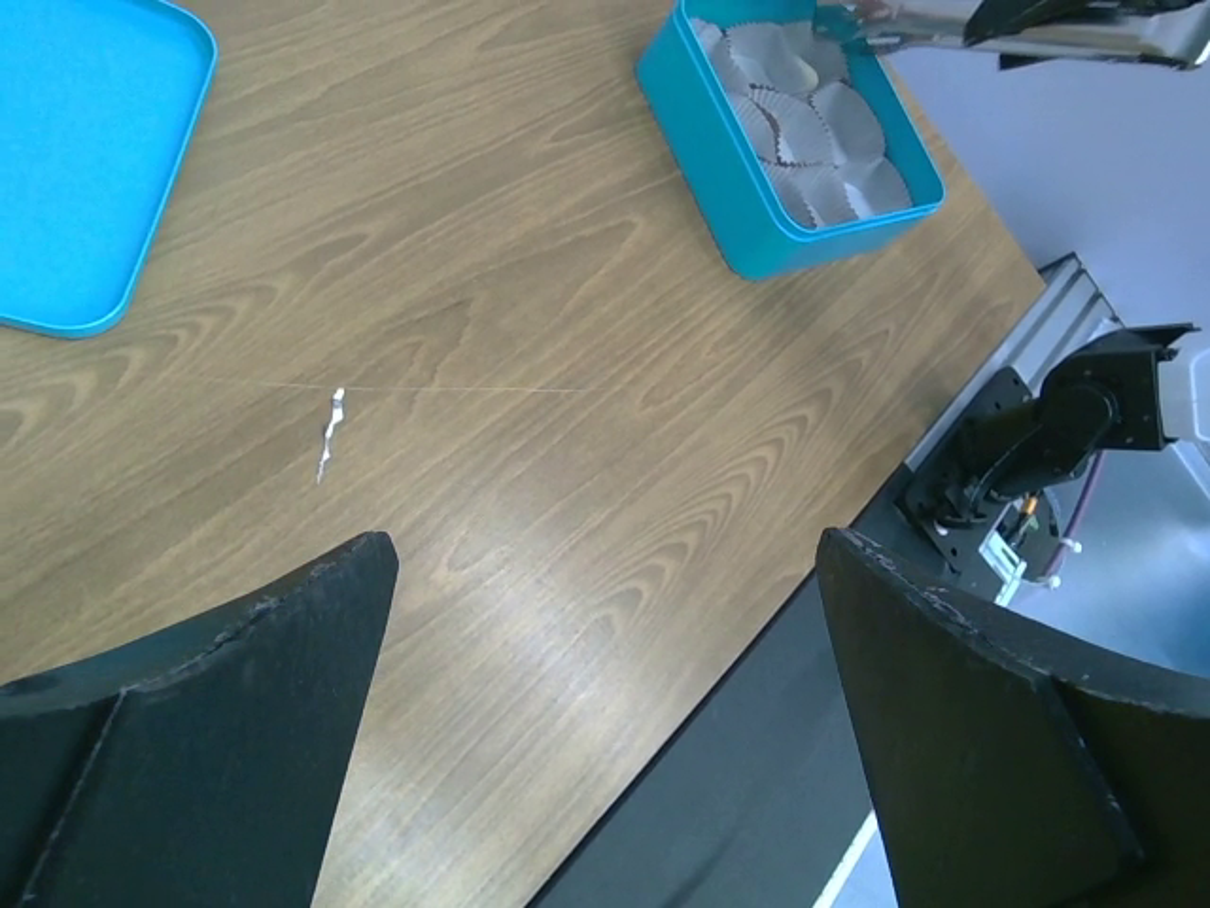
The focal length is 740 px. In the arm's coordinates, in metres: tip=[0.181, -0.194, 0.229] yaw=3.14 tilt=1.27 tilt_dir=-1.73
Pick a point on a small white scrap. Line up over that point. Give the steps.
Small white scrap: pixel (329, 432)
Spot straight below the gripper: (395, 651)
Gap right in the image ~ -0.041 m
Gap up in the image ~ 0.102 m
Image right, in the arm's axes = (cos(yaw), sin(yaw)) = (cos(3.14), sin(3.14)) = (-1.000, 0.002)
Image up, in the arm's axes = (-sin(yaw), cos(yaw)) = (-0.002, -1.000)
Move = gap right * image right + gap up * image up = -0.041 * (-1.000, 0.002) + 0.102 * (-0.002, -1.000) = (0.041, -0.102) m
New position = tip + move = (0.181, -0.194) + (0.041, -0.102) = (0.222, -0.296) m
Distance to move = sqrt(0.041**2 + (-0.102)**2) = 0.110 m
Lined up before the move (within 0.02 m)? 0.110 >= 0.02, so no
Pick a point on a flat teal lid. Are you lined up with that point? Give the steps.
Flat teal lid: pixel (76, 154)
Spot straight below the gripper: (395, 651)
Gap right in the image ~ -0.166 m
Gap up in the image ~ 0.217 m
Image right, in the arm's axes = (cos(yaw), sin(yaw)) = (cos(3.14), sin(3.14)) = (-1.000, 0.002)
Image up, in the arm's axes = (-sin(yaw), cos(yaw)) = (-0.002, -1.000)
Move = gap right * image right + gap up * image up = -0.166 * (-1.000, 0.002) + 0.217 * (-0.002, -1.000) = (0.166, -0.217) m
New position = tip + move = (0.181, -0.194) + (0.166, -0.217) = (0.347, -0.411) m
Distance to move = sqrt(0.166**2 + (-0.217)**2) = 0.273 m
Lined up (within 0.02 m)? 0.273 >= 0.02, so no
